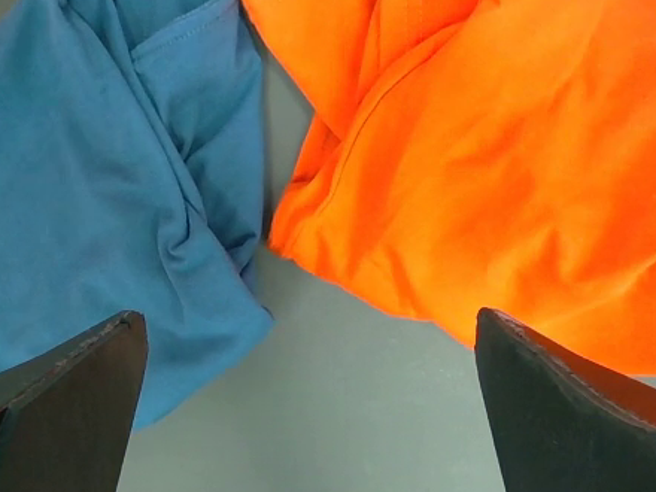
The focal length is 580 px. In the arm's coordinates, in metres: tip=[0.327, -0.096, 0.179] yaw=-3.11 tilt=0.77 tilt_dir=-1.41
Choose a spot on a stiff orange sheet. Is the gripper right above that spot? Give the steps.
Stiff orange sheet: pixel (540, 143)
Where the gripper would land: (347, 260)
Offset right in the image: about 0.083 m
Offset up in the image: about 0.052 m
Image right, in the arm's axes = (cos(yaw), sin(yaw)) = (cos(-3.11), sin(-3.11)) = (-1.000, -0.032)
Image up, in the arm's axes = (-sin(yaw), cos(yaw)) = (0.032, -1.000)
Move = offset right * image right + offset up * image up = 0.083 * (-1.000, -0.032) + 0.052 * (0.032, -1.000) = (-0.081, -0.055) m
New position = tip + move = (0.327, -0.096) + (-0.081, -0.055) = (0.246, -0.151) m
Length of the move = sqrt((-0.081)^2 + (-0.055)^2) = 0.098 m
Lined up (within 0.02 m)? 0.098 >= 0.02, so no
